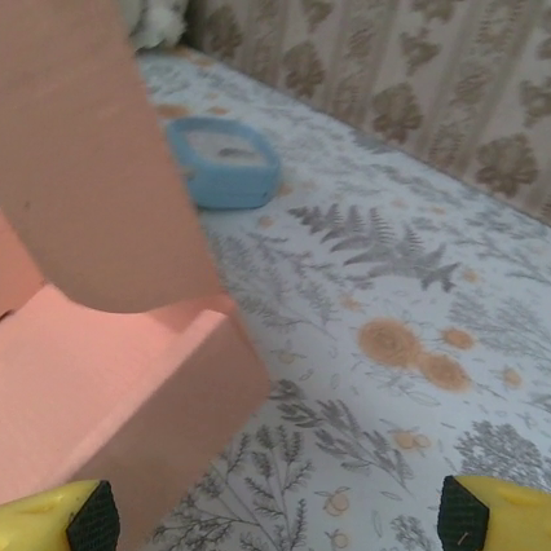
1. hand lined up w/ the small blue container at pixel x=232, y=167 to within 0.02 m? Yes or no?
no
